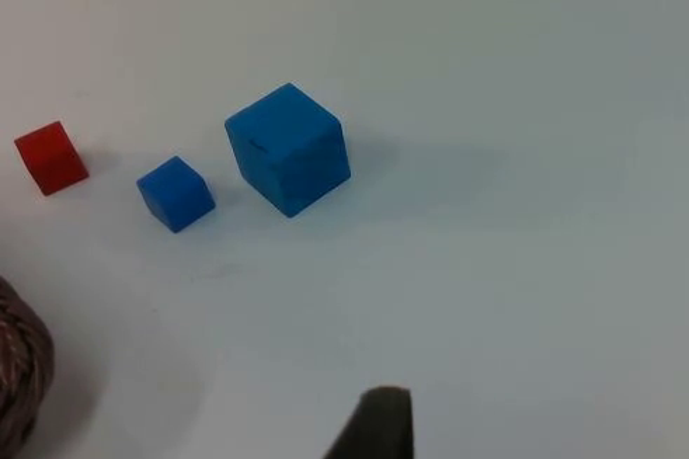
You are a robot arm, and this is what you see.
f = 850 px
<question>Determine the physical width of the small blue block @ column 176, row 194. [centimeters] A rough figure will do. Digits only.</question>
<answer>4</answer>
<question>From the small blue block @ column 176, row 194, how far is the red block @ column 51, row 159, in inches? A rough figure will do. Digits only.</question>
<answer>4</answer>
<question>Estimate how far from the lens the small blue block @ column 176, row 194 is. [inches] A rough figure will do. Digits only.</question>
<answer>19</answer>
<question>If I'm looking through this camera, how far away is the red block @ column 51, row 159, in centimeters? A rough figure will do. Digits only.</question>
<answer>52</answer>
